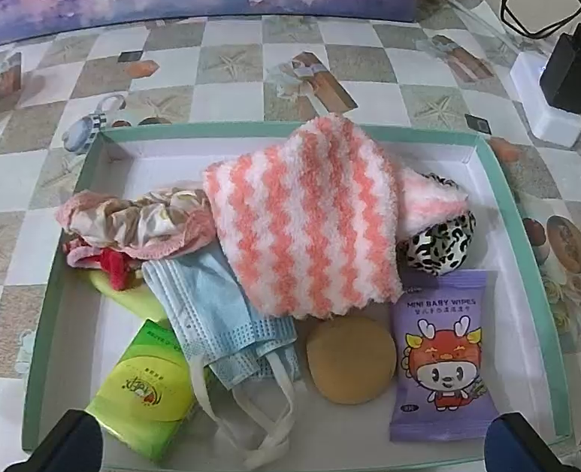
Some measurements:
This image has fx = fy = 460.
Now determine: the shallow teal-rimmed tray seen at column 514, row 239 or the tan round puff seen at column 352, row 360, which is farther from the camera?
The shallow teal-rimmed tray
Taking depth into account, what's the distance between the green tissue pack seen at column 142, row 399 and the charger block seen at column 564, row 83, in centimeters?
About 42 centimeters
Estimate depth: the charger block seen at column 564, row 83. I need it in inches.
About 14 inches
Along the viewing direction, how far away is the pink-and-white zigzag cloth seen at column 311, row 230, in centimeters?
About 24 centimeters
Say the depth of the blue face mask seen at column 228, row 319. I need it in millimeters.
About 237 millimeters
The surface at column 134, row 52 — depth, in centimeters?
About 44 centimeters
